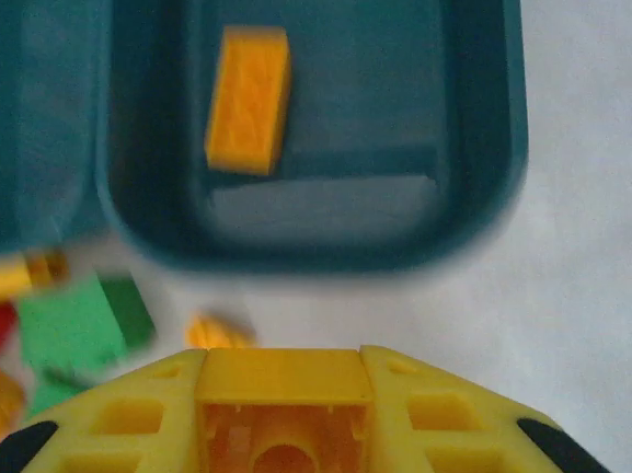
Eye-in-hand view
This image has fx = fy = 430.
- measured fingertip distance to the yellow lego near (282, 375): 2.0 centimeters.
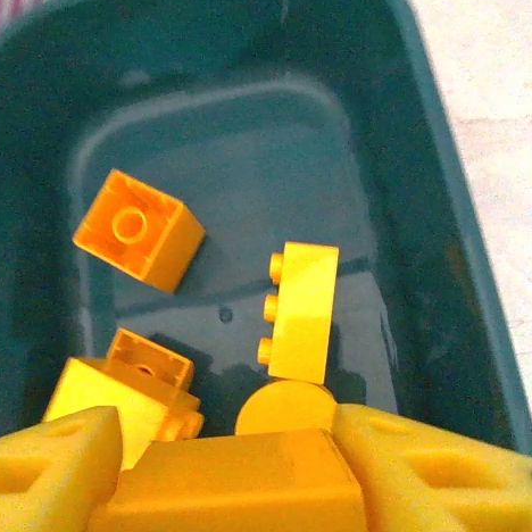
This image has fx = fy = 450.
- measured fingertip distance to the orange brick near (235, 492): 2.3 centimeters.
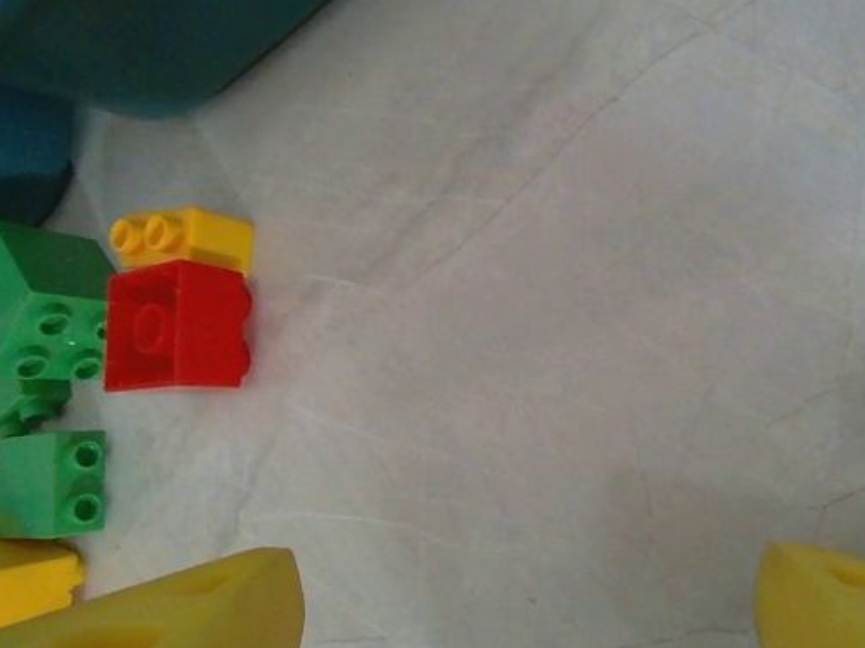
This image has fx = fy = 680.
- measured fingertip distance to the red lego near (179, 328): 11.5 centimeters.
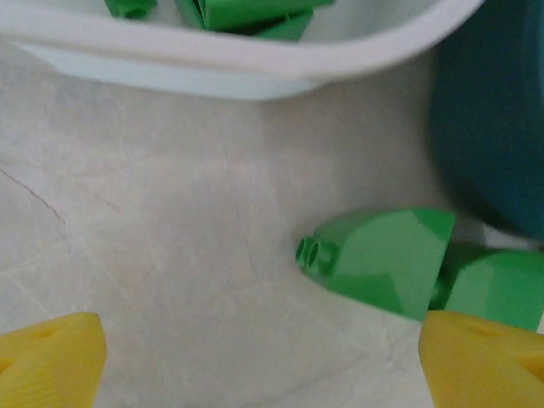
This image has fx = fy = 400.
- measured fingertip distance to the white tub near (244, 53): 6.2 centimeters.
